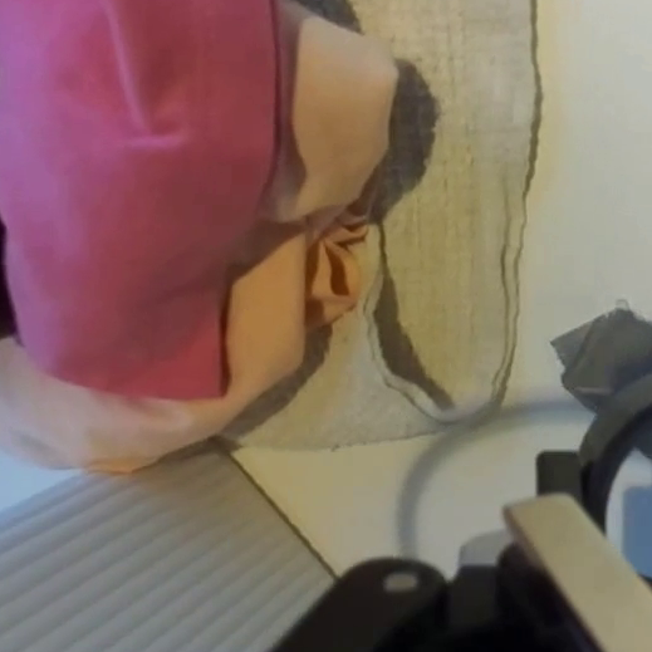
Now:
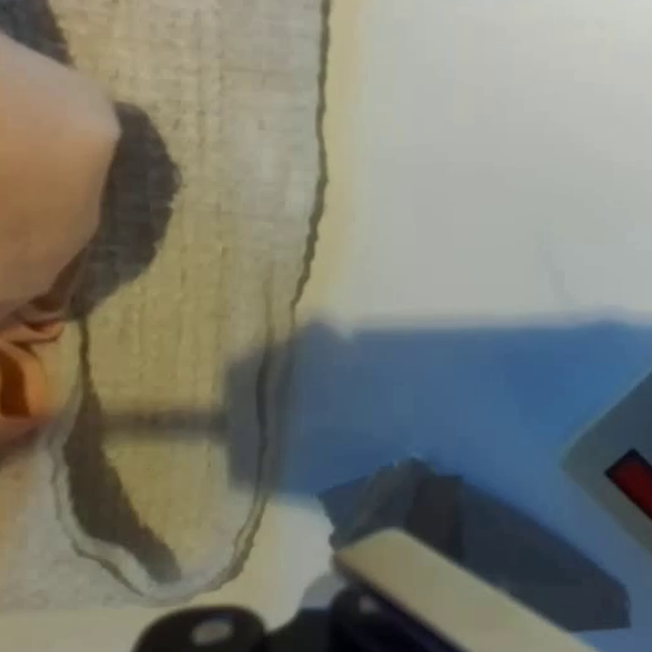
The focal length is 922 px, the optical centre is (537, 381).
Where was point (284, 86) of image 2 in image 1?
[506, 29]
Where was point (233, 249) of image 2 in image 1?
[478, 158]
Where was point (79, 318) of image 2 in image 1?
[378, 221]
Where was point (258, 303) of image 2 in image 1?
[498, 197]
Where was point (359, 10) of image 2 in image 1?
out of view
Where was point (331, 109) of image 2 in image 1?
[540, 43]
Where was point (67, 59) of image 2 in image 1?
[361, 32]
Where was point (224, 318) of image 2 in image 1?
[475, 211]
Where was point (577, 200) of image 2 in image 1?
out of view
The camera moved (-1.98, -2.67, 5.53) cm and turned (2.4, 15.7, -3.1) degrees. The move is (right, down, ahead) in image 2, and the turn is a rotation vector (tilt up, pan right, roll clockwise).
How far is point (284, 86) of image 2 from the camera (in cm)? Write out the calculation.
In image 1: (506, 29)
Lens distortion: small
Corrected for the turn = (506, 29) rotated by (-2.4, -15.7, 3.1) degrees = (266, 50)
Disparity in y = 50 - 86 = -36 px
Pixels from centre = 50 - 381 = -331 px
Depth = (focal length * move down - pixels from centre * move ahead) / disparity = (922 * (-2.67) - (-331) * 5.53) / (-36) = (-2461.74 - (-1830.43)) / (-36) = -631.31 / (-36) = 17.5 cm
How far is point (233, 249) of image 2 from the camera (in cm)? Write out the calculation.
In image 1: (478, 158)
Lens distortion: small
Corrected for the turn = (478, 158) rotated by (-2.4, -15.7, 3.1) degrees = (227, 177)
Disparity in y = 177 - 249 = -72 px
Pixels from centre = 177 - 381 = -204 px
Depth = (focal length * move down - pixels from centre * move ahead) / disparity = (922 * (-2.67) - (-204) * 5.53) / (-72) = (-2461.74 - (-1128.12)) / (-72) = -1333.62 / (-72) = 18.5 cm
